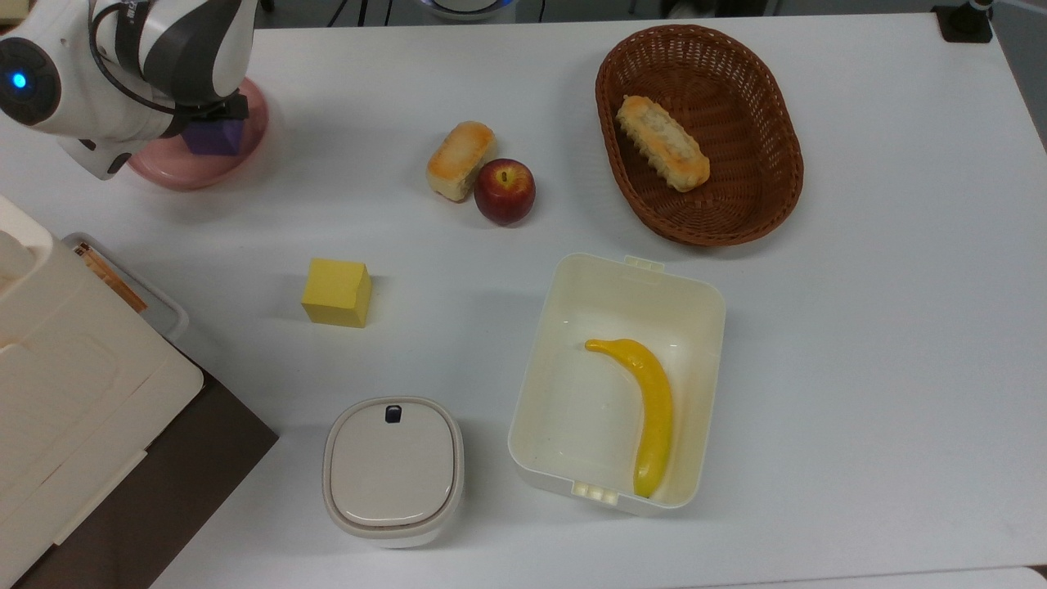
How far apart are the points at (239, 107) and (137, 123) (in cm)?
16.5
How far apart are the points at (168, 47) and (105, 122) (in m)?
0.106
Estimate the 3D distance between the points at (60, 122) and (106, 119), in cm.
4.7
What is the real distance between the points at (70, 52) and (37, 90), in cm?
4.2
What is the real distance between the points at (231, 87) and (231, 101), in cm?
19.6
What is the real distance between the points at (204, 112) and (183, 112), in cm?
4.3
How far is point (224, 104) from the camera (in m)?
0.845
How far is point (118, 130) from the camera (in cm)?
71.2
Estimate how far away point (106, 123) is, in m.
0.673
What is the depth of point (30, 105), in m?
0.610
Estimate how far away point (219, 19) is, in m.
0.633
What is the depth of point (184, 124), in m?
0.822
